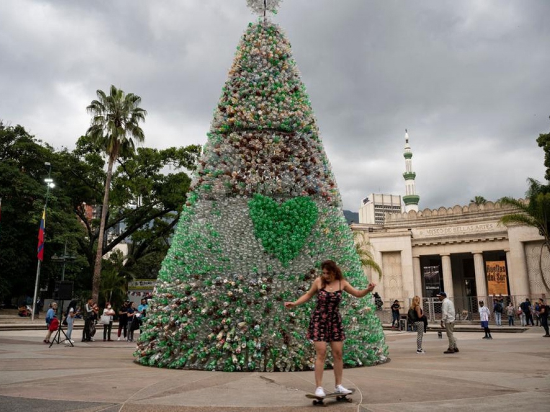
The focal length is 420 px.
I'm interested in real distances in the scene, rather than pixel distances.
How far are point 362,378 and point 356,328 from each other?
1245mm

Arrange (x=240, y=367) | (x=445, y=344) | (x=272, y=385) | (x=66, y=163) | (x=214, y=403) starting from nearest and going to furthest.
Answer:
(x=214, y=403), (x=272, y=385), (x=240, y=367), (x=445, y=344), (x=66, y=163)

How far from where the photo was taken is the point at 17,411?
13.2ft

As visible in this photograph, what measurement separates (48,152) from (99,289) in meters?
11.5

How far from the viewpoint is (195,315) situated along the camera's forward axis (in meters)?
6.95

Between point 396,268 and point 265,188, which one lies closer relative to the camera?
point 265,188

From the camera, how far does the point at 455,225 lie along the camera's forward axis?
33825 mm

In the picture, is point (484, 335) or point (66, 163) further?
point (66, 163)

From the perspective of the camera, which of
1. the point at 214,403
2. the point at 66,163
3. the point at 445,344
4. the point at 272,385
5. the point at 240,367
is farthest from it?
the point at 66,163

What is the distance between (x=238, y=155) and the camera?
300 inches

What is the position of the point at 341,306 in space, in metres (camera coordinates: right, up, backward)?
(1.15, -1.73, -7.14)

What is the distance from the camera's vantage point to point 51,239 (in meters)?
30.3

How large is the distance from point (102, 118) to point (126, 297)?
14339 mm

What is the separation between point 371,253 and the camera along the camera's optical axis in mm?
35044

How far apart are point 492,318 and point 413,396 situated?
26.8 meters

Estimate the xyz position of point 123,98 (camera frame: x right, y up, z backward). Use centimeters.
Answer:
(-1014, 717, -2794)

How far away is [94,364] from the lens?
7936mm

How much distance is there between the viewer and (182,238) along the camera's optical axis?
25.3 ft

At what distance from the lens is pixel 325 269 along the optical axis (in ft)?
15.6

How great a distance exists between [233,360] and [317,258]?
2.16 m

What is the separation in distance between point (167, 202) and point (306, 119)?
85.3 ft

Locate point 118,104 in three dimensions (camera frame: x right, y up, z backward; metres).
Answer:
(-10.27, 6.66, -27.40)

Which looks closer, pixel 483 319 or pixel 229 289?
pixel 229 289
